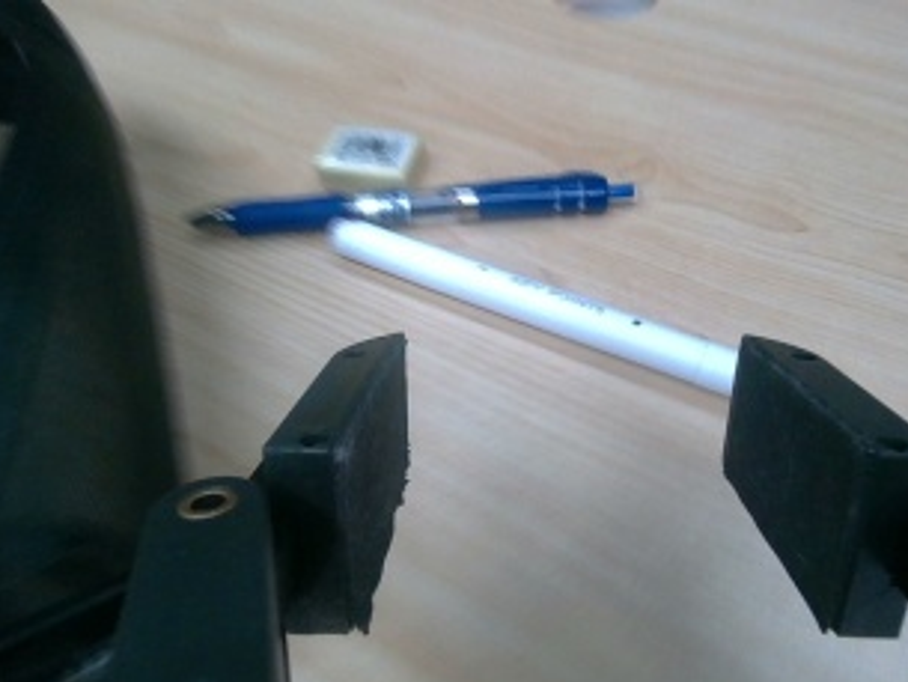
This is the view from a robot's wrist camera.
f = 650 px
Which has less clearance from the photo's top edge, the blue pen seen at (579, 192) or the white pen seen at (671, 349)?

the blue pen

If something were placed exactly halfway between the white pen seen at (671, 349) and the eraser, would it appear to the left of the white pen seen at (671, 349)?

yes

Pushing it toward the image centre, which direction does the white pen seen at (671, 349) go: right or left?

left

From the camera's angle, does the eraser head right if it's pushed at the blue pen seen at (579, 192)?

yes

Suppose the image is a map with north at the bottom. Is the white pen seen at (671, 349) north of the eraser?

yes

